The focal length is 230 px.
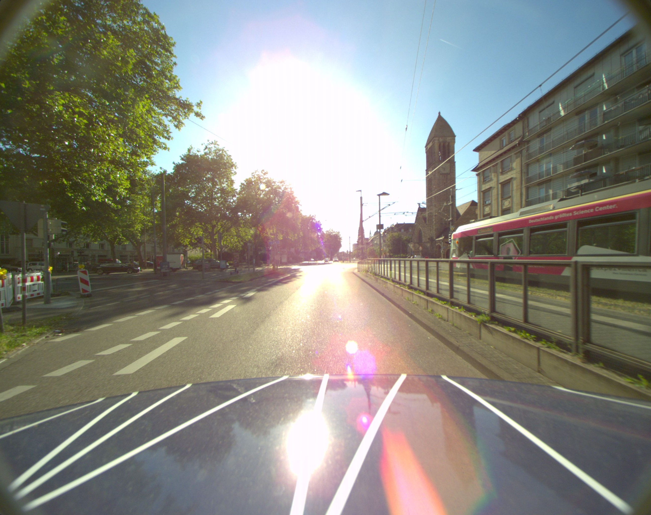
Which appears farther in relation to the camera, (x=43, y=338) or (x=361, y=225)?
(x=361, y=225)

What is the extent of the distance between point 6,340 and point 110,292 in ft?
30.9

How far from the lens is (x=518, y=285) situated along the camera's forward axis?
10.5 m

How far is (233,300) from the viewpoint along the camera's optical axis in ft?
29.7

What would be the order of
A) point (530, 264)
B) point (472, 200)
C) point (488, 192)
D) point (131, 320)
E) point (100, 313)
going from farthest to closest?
1. point (472, 200)
2. point (488, 192)
3. point (530, 264)
4. point (100, 313)
5. point (131, 320)

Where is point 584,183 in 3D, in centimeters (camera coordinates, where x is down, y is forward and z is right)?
(-706, 2111, 2382)

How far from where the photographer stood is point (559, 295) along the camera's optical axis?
26.5 ft

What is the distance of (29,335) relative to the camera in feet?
17.0

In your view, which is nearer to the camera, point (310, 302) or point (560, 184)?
point (310, 302)

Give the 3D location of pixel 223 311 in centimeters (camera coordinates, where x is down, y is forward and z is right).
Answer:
(166, 733, -332)

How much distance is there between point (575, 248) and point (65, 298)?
2217 centimetres

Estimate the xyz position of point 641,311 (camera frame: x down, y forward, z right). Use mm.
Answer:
(1282, 5716, 7875)

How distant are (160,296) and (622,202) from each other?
16937mm

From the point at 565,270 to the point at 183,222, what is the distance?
46.9 m

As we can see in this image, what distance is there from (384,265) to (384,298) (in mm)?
2871

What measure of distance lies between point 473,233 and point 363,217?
1275 cm

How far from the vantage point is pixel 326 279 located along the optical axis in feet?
54.3

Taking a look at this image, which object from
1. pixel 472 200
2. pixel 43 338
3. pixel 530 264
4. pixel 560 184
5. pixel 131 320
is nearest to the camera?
pixel 43 338

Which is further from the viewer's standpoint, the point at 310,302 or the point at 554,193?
the point at 554,193

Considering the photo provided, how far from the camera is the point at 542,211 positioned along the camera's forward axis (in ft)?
30.1

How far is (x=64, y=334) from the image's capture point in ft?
18.1

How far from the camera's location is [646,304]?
21.5 ft

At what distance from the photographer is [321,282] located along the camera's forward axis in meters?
14.7
